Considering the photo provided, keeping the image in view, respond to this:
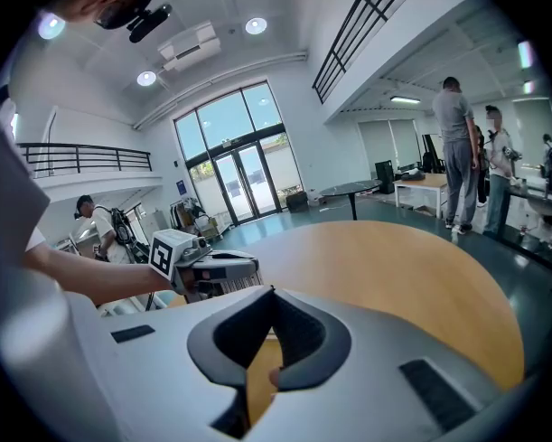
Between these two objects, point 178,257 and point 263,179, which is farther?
point 263,179

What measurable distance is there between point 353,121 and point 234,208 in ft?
14.195

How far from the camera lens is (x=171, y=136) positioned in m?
3.107

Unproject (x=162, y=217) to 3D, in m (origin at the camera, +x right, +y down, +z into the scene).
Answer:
(-3.623, -0.128, 3.626)

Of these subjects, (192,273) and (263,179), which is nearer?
(192,273)

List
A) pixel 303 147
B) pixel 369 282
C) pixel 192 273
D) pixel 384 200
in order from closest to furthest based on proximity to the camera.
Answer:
pixel 192 273 < pixel 369 282 < pixel 384 200 < pixel 303 147

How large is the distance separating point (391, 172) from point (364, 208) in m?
1.855

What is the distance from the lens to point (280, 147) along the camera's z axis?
3538mm

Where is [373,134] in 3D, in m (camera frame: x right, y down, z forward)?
(2.905, -2.609, 3.172)

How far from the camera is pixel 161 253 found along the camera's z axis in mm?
190

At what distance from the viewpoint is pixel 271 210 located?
403.8cm

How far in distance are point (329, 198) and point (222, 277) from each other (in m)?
3.820

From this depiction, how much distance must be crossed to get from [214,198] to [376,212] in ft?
13.525

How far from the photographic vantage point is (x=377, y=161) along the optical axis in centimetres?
339.0

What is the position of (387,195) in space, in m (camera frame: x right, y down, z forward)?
(2.851, -0.661, 2.912)

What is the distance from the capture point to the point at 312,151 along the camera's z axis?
3.356 m

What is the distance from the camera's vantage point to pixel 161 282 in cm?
19.9

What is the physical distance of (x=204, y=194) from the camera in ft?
12.648

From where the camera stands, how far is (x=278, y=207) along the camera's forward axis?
13.064 feet

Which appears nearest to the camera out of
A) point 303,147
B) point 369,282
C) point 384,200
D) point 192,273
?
point 192,273

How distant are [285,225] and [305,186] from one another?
1.401 meters

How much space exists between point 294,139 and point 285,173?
3.078ft
